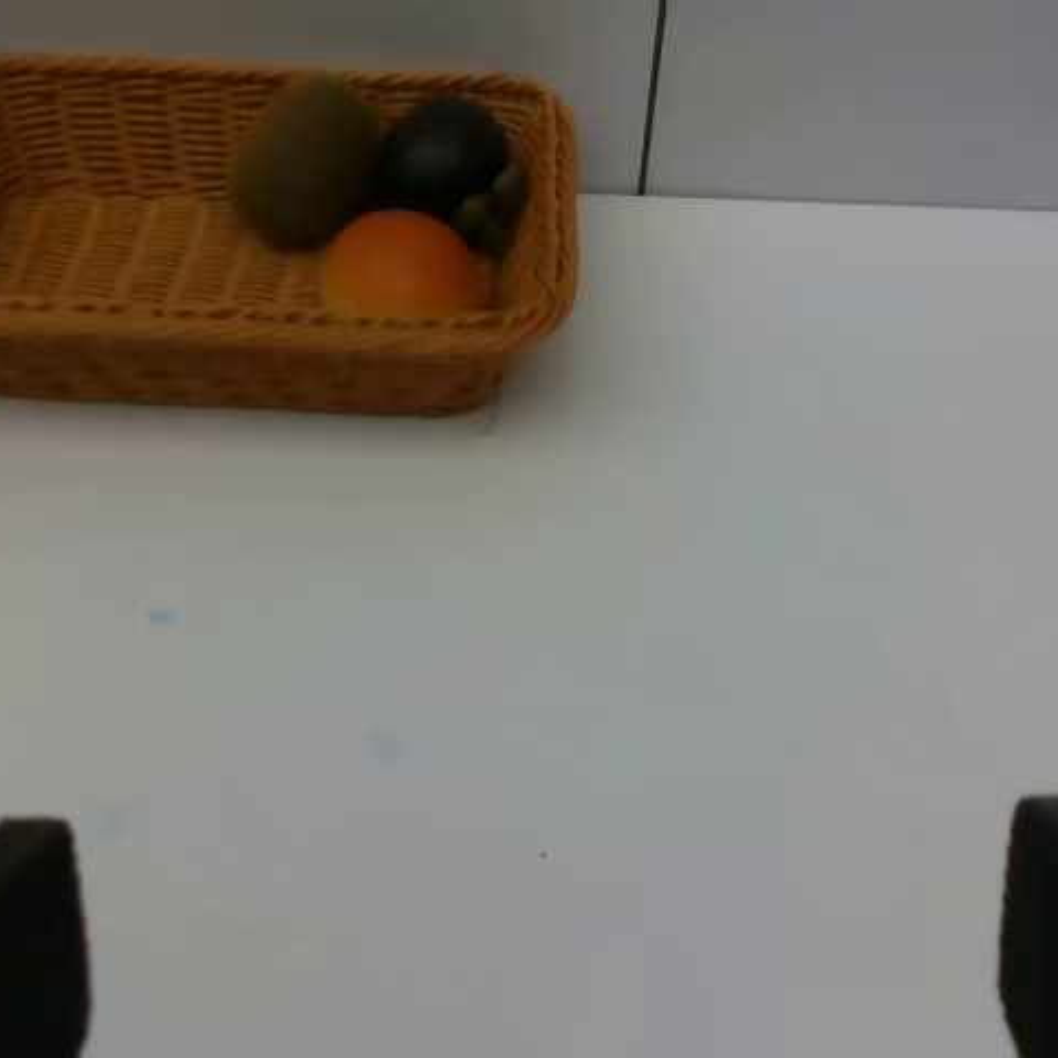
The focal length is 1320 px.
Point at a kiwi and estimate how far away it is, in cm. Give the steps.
Pixel: (298, 181)
Edge pixels: (252, 226), (363, 98)
Span in the image = √((363 - 252)² + (226 - 98)²) = 169 px
Actual span ≈ 8.4 cm
Depth = focal length · actual span / span in the image = 1320 · 8.4 / 169 = 65.6 cm
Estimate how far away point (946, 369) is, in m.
0.636
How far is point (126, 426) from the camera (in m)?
0.602
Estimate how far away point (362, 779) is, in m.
0.475
